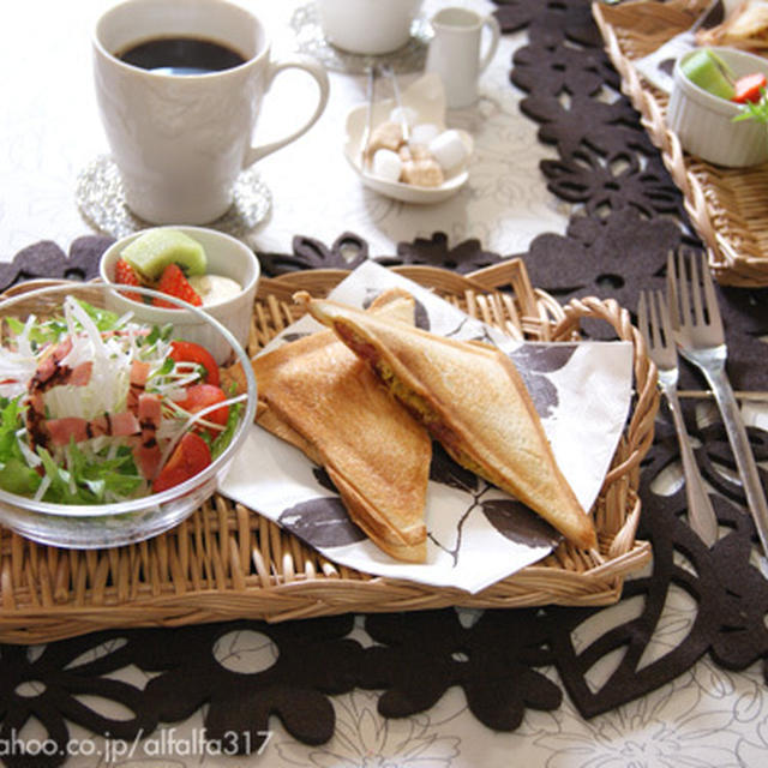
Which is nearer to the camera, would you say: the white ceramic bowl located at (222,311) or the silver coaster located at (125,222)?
white ceramic bowl
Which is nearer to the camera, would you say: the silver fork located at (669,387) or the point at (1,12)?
silver fork located at (669,387)
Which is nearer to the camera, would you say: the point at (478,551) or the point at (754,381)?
point at (478,551)
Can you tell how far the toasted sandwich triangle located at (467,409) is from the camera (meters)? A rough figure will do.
0.62
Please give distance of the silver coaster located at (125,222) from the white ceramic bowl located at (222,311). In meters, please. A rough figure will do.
0.13
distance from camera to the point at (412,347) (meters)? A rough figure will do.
0.63
